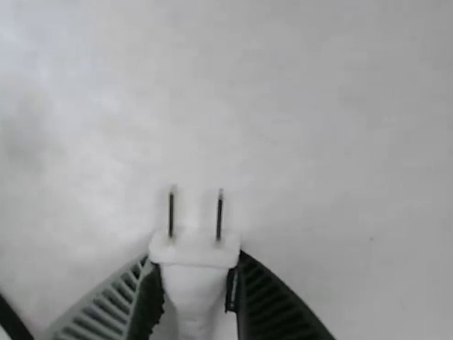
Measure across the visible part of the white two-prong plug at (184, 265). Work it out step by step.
Real size ≈ 2.3 cm
Edge pixels: (149, 253), (225, 280)
Size in the image = √((225 − 149)² + (280 − 253)²) = 81 px
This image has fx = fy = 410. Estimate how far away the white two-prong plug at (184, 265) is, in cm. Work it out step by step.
Distance = focal length × real size / size in the image = 410 × 2.3 / 81 = 11.6 cm
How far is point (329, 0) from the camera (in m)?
0.10
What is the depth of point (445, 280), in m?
0.13
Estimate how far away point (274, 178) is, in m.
0.12
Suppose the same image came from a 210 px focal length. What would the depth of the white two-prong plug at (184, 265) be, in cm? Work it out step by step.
Distance = focal length × real size / size in the image = 210 × 2.3 / 81 = 6.0 cm
